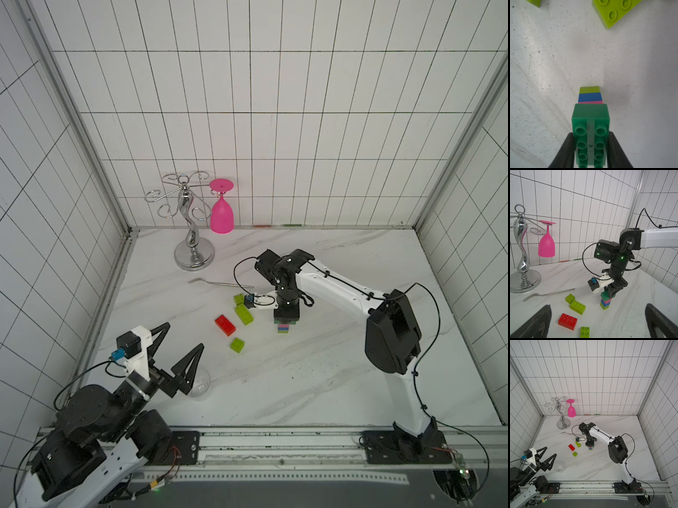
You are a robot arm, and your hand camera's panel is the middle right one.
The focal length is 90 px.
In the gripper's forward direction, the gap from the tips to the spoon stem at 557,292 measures 0.27 meters.
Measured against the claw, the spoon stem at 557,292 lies left.
